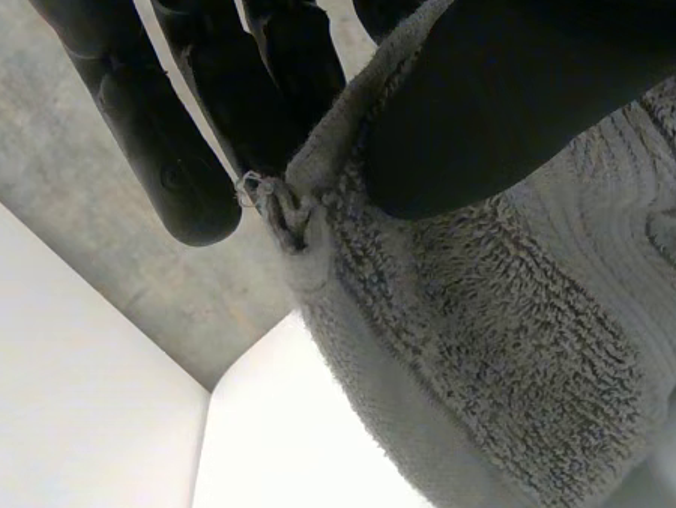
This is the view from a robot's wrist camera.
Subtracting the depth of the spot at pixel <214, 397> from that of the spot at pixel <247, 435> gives -124 mm.
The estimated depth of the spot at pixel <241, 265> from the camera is 696 mm.
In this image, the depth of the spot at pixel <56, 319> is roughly 567 mm.
